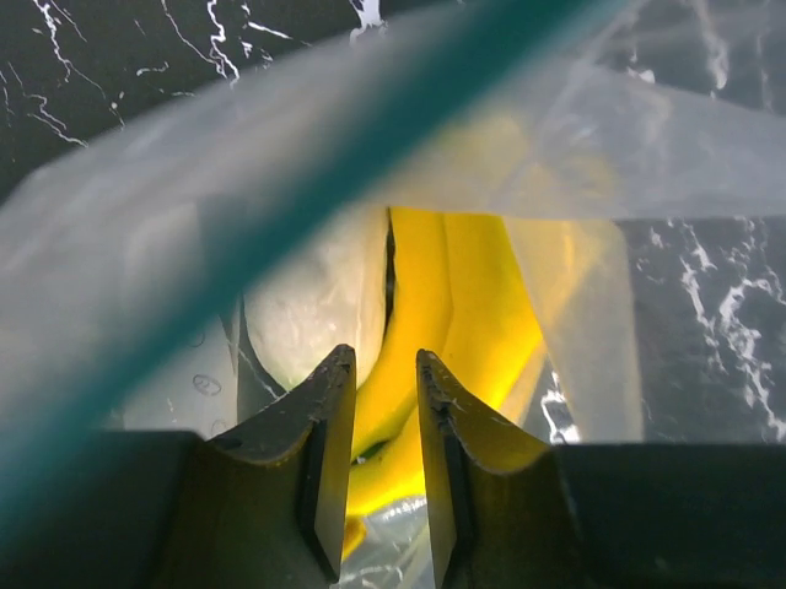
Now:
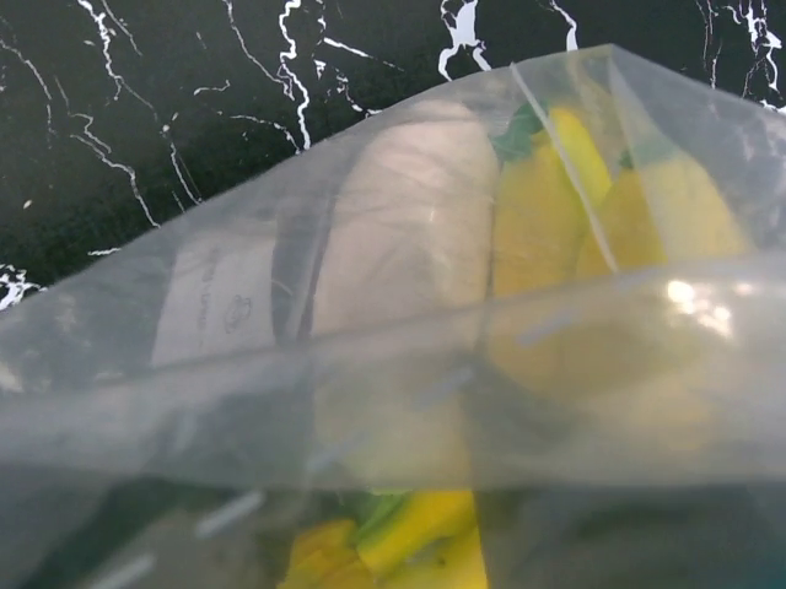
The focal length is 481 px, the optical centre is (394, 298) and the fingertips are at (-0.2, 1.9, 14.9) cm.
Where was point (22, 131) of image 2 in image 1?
out of view
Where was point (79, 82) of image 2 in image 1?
[31, 67]
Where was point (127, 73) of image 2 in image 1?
[74, 57]
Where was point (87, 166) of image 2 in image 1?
[45, 140]
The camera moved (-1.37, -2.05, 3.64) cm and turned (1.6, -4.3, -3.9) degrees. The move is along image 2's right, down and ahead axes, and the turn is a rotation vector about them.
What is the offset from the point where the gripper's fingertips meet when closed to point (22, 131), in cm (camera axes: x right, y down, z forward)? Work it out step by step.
Match in image 1: out of view, so can't triangulate
Estimated depth ≈ 16.4 cm
Right of the camera ≈ -12.9 cm
Down from the camera ≈ -5.8 cm
From the fingertips = (right, down, depth) - fingertips = (-12.9, -5.8, 16.4) - (-0.2, 1.9, 14.9) = (-12.7, -7.7, 1.5) cm
Between the fingers? no
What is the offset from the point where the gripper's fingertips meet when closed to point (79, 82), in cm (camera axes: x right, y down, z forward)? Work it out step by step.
Match in image 1: (31, 67)
Lens distortion: small
Without the rotation = (31, 67) rotated by (-1.6, 4.3, 3.9) degrees = (104, 73)
Shift in x = 104 - 79 = 25 px
Pixels from centre = 104 - 394 = -290 px
Depth = (focal length × move right - pixels from centre × move ahead) / shift = (481 × (-1.37) - (-290) × 3.64) / 25 = (-658.97 - (-1055.6)) / 25 = 396.63 / 25 = 15.9 cm
Right of the camera ≈ -10.6 cm
Down from the camera ≈ -7.3 cm
From the fingertips = (right, down, depth) - fingertips = (-10.6, -7.3, 15.9) - (-0.2, 1.9, 14.9) = (-10.4, -9.2, 1.0) cm
Between the fingers? no
